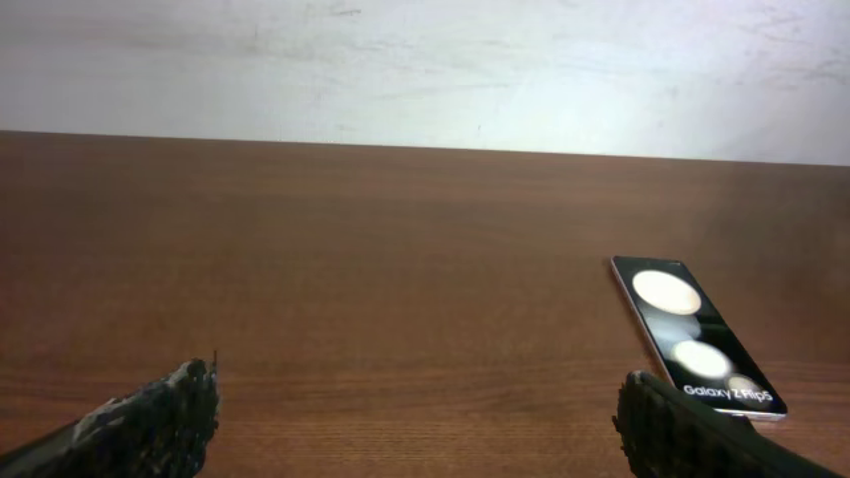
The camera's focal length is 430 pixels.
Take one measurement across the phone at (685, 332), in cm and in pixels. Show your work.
Real size ≈ 16.6 cm
Endpoints: (631, 257), (744, 415)
Size in pixels = sqrt((744 - 631)^2 + (415 - 257)^2) = 194 px
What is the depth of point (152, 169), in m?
0.520
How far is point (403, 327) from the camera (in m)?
0.338
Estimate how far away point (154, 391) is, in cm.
7.8
